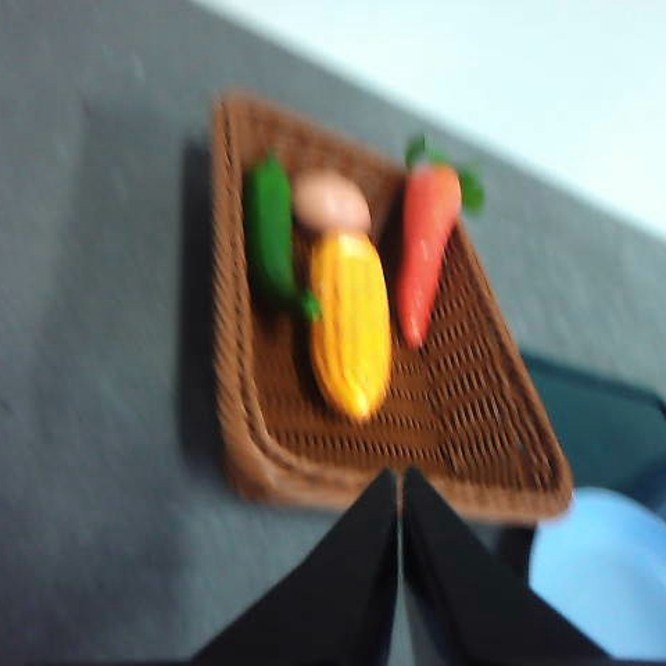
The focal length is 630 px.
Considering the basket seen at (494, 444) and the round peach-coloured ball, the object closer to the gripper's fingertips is the basket.
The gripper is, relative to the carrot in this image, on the left.
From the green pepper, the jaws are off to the right as seen in the photo.
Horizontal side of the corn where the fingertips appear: right
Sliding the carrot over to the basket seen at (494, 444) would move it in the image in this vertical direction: down.
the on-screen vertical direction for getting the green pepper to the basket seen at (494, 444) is down
